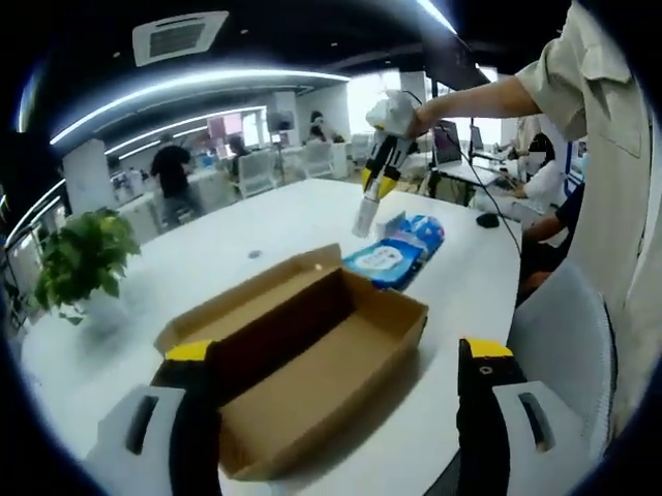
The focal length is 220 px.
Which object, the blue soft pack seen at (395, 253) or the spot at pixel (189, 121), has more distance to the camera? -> The spot at pixel (189, 121).
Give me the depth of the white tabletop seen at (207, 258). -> 569 mm.
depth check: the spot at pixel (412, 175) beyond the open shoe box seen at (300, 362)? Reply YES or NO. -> YES.
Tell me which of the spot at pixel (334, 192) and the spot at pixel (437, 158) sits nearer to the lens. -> The spot at pixel (437, 158).
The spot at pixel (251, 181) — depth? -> 2475 mm.
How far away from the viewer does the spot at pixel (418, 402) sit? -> 215 mm.
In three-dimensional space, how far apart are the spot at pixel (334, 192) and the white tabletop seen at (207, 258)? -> 646 mm.
